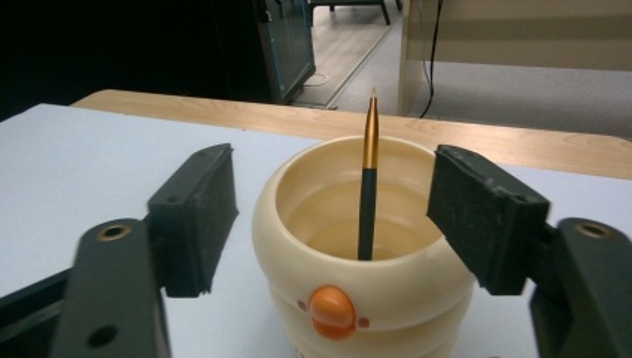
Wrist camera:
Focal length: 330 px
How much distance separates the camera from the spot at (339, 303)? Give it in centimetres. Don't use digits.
Eleven centimetres

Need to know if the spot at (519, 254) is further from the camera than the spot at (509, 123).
No

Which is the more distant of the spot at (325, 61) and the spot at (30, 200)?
The spot at (325, 61)

